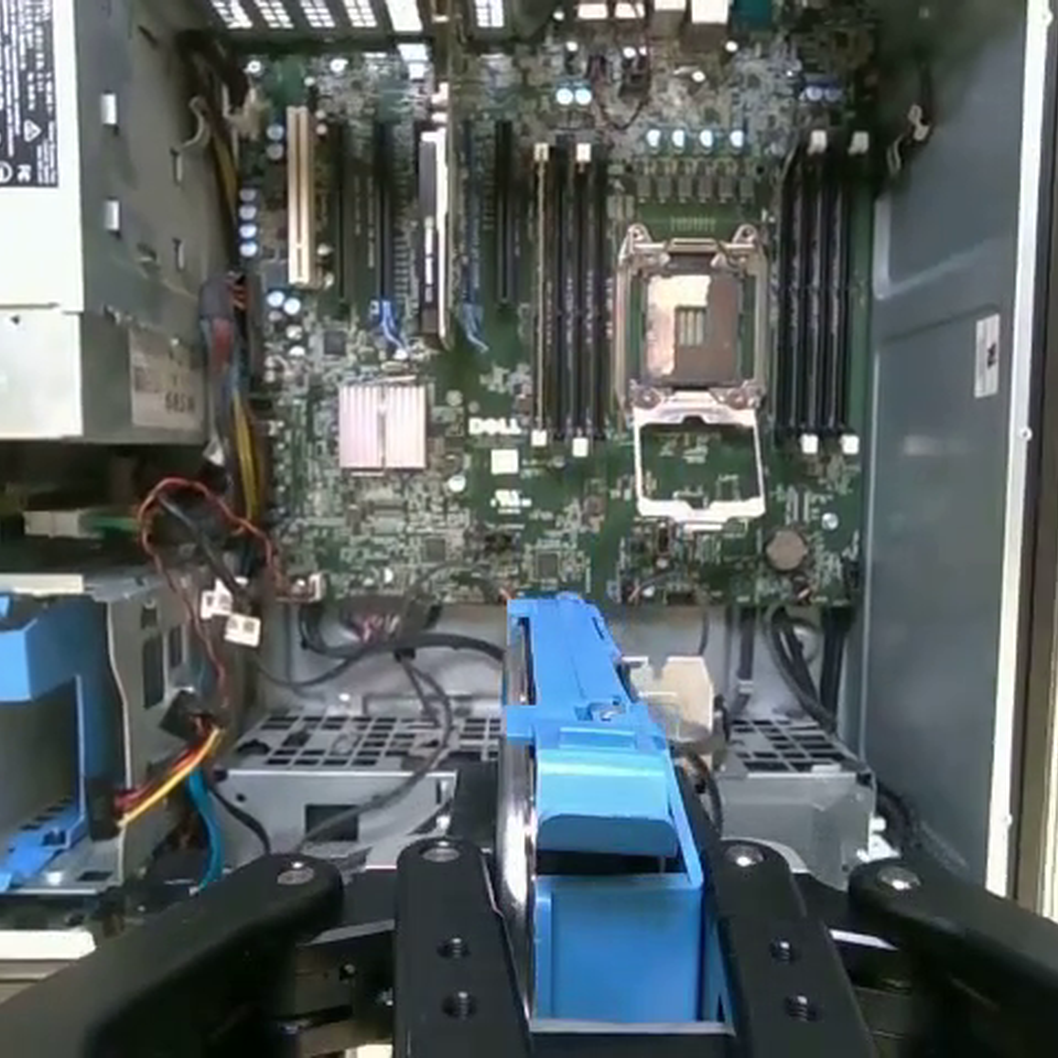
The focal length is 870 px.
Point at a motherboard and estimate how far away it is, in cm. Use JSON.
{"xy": [558, 265], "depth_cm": 43.5}
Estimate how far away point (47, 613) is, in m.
0.333
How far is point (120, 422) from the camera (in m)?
0.333
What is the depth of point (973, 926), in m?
0.099
